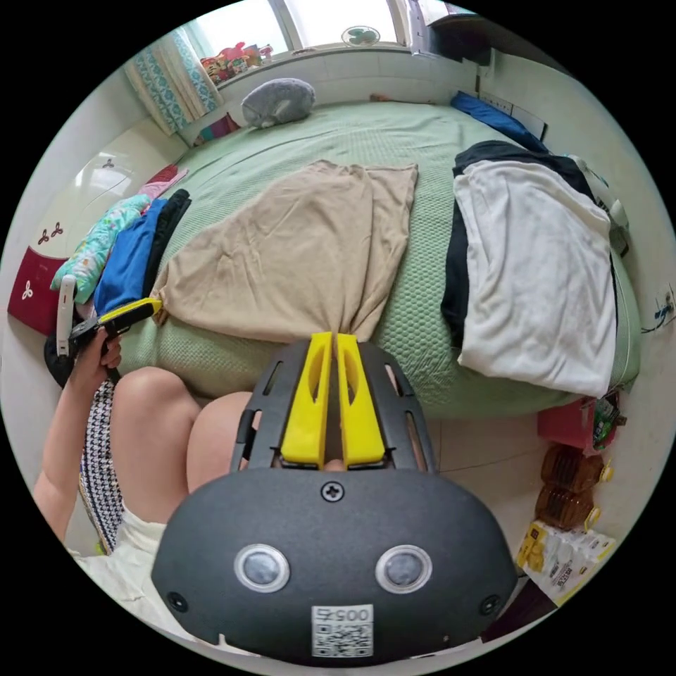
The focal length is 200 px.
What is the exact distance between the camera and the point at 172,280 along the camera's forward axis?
0.821ft

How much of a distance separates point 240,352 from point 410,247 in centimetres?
24.2

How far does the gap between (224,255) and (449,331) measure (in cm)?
31.7

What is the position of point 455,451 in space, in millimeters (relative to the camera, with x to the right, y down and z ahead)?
(378, 356, 510)

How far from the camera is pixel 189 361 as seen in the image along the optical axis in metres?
0.23

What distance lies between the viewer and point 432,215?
0.719ft

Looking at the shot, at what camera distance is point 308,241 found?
0.749ft

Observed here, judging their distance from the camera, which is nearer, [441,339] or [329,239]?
[441,339]

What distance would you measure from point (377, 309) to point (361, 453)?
14.9 centimetres

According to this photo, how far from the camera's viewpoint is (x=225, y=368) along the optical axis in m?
0.22

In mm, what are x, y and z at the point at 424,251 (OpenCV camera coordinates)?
(103, -106, 208)

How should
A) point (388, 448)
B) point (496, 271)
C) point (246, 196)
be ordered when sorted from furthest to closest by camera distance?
point (246, 196) → point (496, 271) → point (388, 448)

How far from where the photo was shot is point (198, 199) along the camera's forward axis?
37.8cm

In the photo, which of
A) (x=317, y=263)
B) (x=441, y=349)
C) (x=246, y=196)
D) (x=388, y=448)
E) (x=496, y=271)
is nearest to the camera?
(x=388, y=448)

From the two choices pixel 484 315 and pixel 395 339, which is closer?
pixel 484 315

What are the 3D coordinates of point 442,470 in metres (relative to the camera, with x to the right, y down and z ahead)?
(0.336, 0.419, 0.499)

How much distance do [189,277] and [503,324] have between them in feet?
1.32

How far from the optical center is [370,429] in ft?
0.22

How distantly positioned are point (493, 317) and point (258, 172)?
21.86 inches

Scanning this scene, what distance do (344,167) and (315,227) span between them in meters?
0.16

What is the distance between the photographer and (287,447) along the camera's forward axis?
2.40 inches

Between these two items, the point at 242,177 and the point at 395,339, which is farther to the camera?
the point at 242,177

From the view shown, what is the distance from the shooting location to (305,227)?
23.6 centimetres
